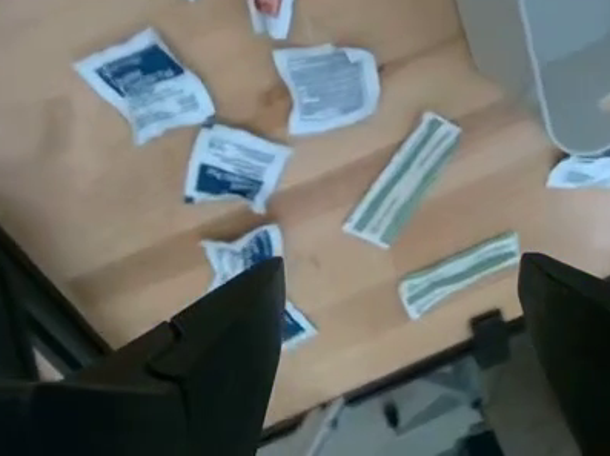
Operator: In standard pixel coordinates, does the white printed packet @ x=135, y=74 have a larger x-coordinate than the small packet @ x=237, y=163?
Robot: no
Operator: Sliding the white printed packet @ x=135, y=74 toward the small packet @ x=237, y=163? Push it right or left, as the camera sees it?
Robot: right
